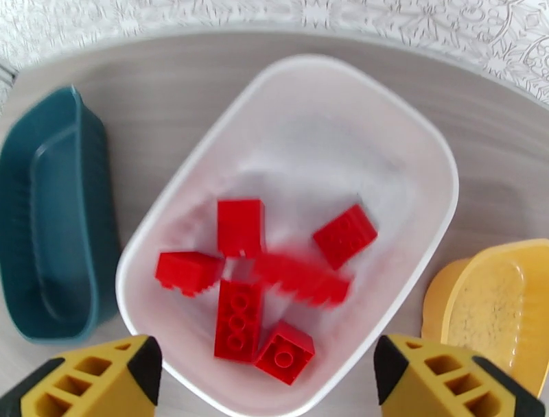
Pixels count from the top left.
Q1. Check which of pixel [357, 263] and the white tub at [412, 158] is farther from the camera.
A1. pixel [357, 263]

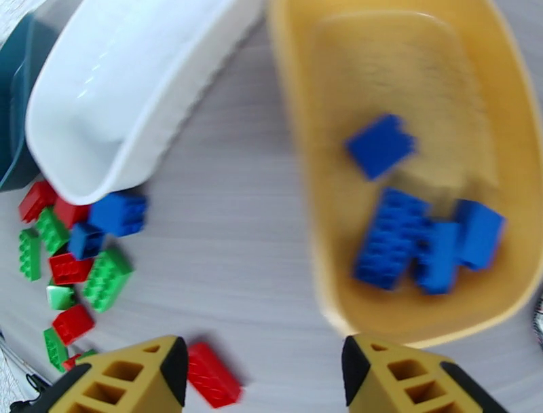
Q2. Check which of the yellow tub at [292, 102] and pixel [481, 136] is farther from the camera.
A2. pixel [481, 136]

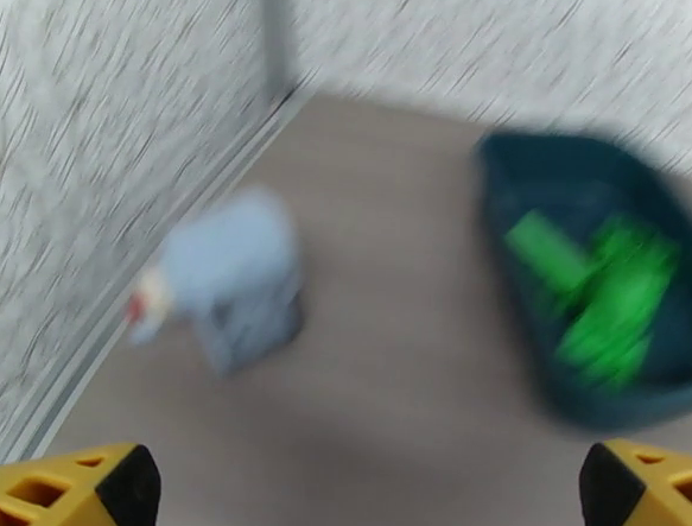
Q3. Check which of pixel [398, 214] and the green studded bricks at [601, 286] is farther from the camera.
A3. pixel [398, 214]

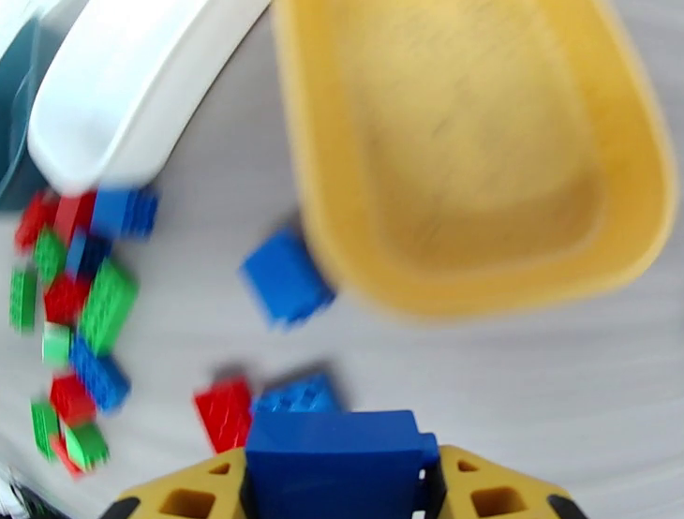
Q4. Check which of pixel [572, 392] and the yellow tub at [631, 126] is farther from the camera.
A4. pixel [572, 392]

